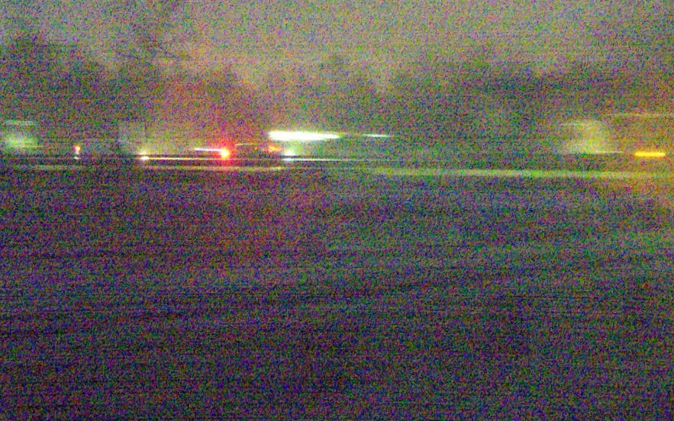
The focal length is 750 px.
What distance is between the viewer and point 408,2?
158 inches

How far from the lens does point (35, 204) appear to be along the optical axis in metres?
13.3

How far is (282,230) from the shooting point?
10349 millimetres

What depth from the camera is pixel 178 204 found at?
45.3 feet

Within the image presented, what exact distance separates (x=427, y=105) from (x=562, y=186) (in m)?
17.9

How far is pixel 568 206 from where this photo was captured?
15914 millimetres

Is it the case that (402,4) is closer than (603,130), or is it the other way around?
(402,4)

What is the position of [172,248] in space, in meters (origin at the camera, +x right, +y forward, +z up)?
(-1.97, 8.90, -0.43)

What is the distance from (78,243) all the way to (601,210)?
394 inches

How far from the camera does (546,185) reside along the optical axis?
21163 millimetres

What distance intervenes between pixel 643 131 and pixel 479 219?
49307mm

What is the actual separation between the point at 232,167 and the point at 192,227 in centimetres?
1936

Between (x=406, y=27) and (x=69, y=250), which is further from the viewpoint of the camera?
(x=69, y=250)

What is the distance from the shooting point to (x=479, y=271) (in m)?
4.40

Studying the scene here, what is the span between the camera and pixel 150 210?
12.9m

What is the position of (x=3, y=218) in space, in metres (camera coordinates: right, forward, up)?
(-5.12, 11.21, -0.13)

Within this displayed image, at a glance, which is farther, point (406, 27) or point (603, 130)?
point (603, 130)

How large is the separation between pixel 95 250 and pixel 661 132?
56.2 m

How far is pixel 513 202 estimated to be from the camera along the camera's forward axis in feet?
53.3

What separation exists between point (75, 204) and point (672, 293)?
983cm

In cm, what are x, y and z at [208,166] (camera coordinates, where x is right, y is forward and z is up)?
(-507, 2922, 165)

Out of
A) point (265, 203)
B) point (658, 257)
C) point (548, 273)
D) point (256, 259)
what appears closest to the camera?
point (548, 273)

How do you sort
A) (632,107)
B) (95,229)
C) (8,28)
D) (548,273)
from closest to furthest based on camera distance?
(548,273) → (95,229) → (8,28) → (632,107)
